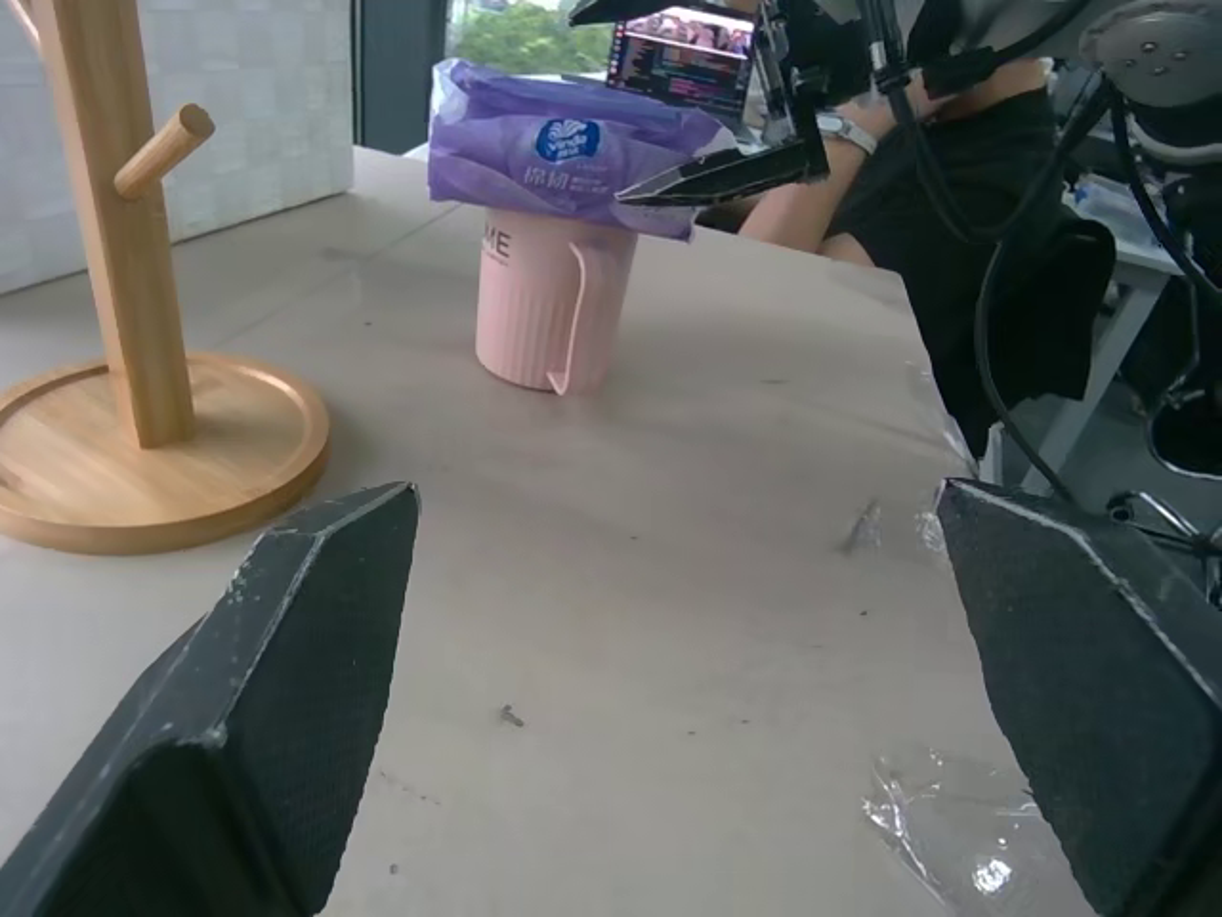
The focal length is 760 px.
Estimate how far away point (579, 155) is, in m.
0.316
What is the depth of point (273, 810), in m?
0.062
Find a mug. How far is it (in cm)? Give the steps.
Location: (550, 304)
Edge pixels: (479, 292), (620, 316)
Span in the image = sqrt((620 - 479)^2 + (316 - 292)^2) = 143 px
Physical span ≈ 7.4 cm
Distance = focal length * physical span / span in the image = 760 * 7.4 / 143 = 39.3 cm
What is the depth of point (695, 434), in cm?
38.6
